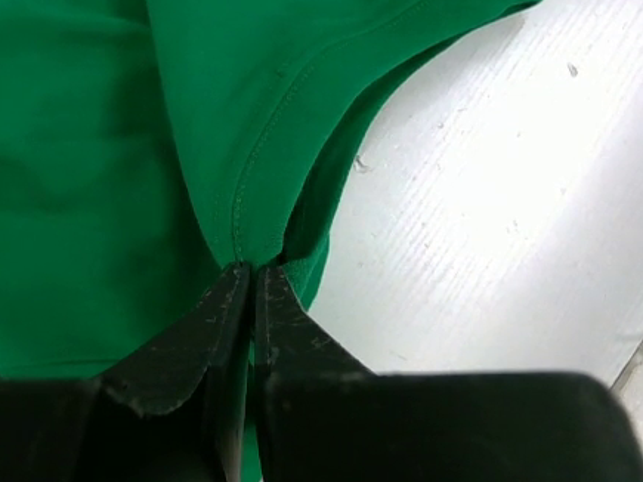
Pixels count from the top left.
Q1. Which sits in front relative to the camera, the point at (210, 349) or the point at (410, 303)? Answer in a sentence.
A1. Comparing the point at (210, 349) and the point at (410, 303), the smaller distance from the camera belongs to the point at (210, 349).

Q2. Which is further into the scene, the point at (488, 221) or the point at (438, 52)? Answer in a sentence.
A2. In this photo, of the point at (488, 221) and the point at (438, 52), the more distant one is the point at (488, 221).

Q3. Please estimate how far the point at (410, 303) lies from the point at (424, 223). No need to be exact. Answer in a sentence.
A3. The 3D distance between the point at (410, 303) and the point at (424, 223) comes to 41 mm.

